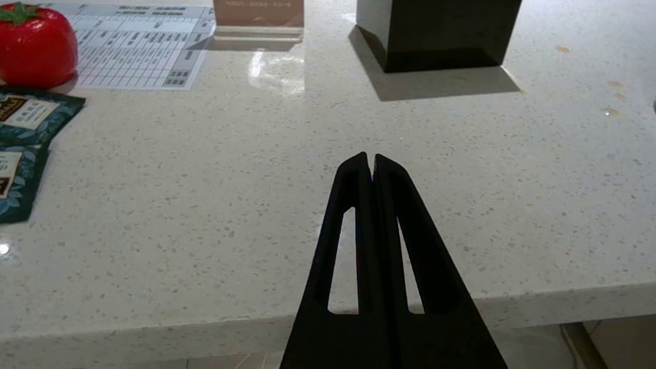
farther target (the spot at column 77, row 302, the spot at column 258, row 135): the spot at column 258, row 135
farther target (the spot at column 528, row 126, the spot at column 630, row 305): the spot at column 528, row 126
the spot at column 260, row 281 distance to camera: 11.3 inches
depth to the spot at column 159, row 342: 10.6 inches
estimated depth of the spot at column 535, row 318: 11.7 inches
point-to-point distance the spot at column 528, row 126–the spot at column 77, row 302: 15.2 inches
